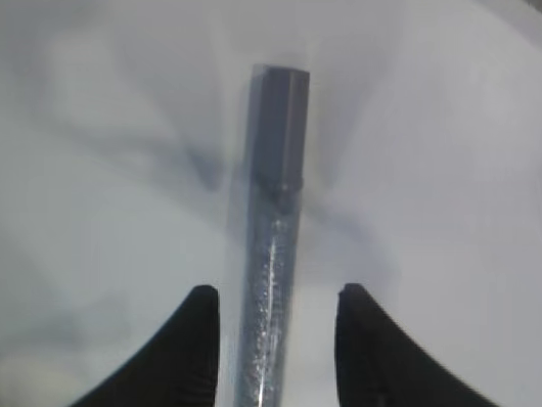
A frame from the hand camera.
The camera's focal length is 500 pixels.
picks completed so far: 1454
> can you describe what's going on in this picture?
a long, thin dark grey object with a thicker section at its top end lies on a pale surface. two dark gripper fingertips reach in from the bottom, one on each side of it. soft shadows fall across the surface around it.
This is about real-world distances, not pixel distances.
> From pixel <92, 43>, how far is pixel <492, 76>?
4 in
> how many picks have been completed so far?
1454 picks
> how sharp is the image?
it's pretty blurry and soft, with little fine detail.
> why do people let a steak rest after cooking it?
resting helps the meat hold onto its juices when you cut it.
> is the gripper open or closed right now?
it's open, with a clear gap between the two fingers.
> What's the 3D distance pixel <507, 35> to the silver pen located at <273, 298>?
4 in
